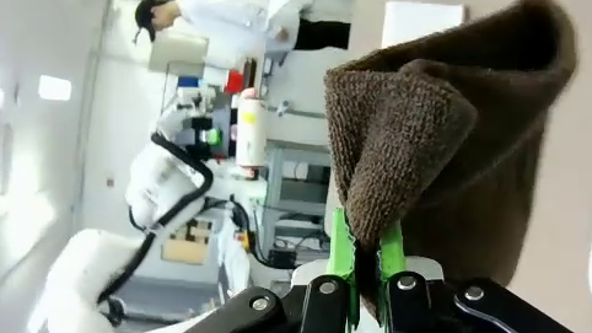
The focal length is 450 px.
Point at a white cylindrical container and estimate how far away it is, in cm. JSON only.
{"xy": [252, 111], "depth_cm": 67.0}
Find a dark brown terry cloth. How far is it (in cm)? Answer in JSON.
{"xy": [437, 116], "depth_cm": 11.3}
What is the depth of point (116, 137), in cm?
554.6
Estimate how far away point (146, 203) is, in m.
0.835
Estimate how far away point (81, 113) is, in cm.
522.2
